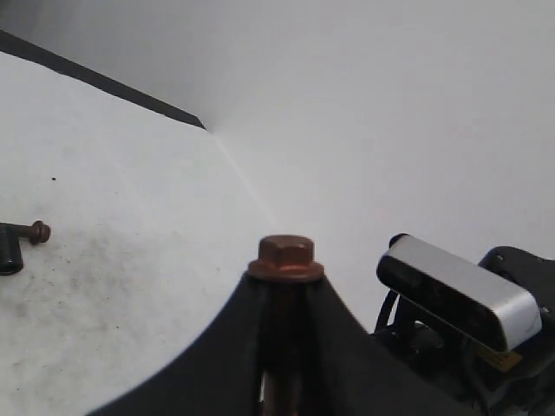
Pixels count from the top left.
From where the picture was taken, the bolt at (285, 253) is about 0.108 m away.
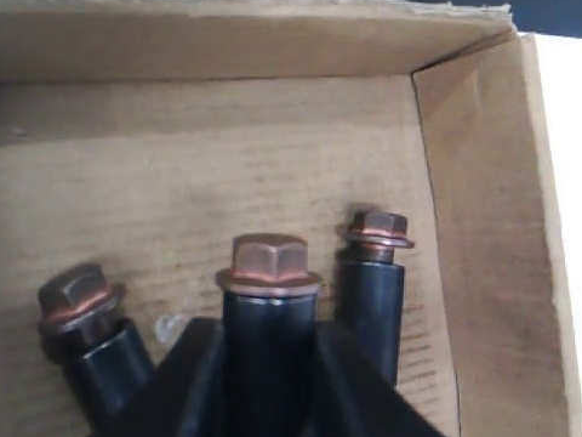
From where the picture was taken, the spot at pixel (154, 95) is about 0.156 m away.
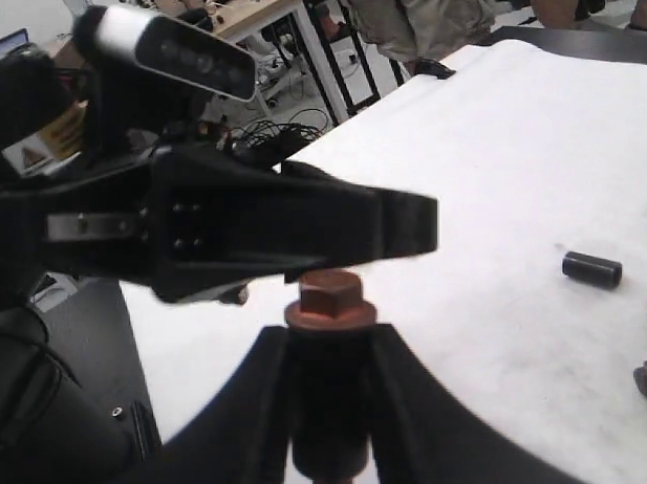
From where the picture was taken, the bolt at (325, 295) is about 0.107 m away.
